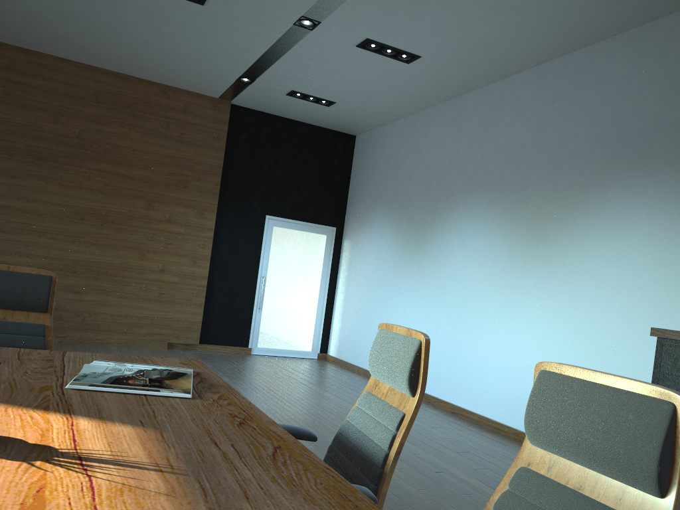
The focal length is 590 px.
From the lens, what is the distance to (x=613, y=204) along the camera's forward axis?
4.93 metres

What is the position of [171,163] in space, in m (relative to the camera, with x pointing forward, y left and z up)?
(8.35, 2.39, 1.69)

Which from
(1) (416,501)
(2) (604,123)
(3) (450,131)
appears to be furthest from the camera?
(3) (450,131)

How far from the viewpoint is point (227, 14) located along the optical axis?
575 cm

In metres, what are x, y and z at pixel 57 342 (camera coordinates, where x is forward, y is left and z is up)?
(7.73, 3.71, -0.80)

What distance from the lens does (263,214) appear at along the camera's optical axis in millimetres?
9069

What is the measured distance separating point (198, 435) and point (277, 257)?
7.76 meters

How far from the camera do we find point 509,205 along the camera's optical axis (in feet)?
20.0

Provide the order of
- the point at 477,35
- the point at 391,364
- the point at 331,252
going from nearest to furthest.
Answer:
the point at 391,364
the point at 477,35
the point at 331,252

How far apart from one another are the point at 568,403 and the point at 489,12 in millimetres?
4579

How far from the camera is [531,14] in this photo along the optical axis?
16.3 feet

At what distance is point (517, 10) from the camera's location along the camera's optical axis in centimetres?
493

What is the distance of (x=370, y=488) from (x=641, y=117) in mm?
4298

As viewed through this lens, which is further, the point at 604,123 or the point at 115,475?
the point at 604,123

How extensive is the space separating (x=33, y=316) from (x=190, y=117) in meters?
6.16

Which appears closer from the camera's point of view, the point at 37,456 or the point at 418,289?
the point at 37,456

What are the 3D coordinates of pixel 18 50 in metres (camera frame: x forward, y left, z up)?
(7.48, 4.08, 2.95)

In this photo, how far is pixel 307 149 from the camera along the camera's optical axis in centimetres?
931

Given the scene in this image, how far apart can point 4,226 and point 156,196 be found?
193cm

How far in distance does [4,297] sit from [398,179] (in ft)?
20.2

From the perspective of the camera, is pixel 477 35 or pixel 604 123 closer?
pixel 604 123

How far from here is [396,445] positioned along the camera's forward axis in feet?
5.92

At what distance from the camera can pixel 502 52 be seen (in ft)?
19.0
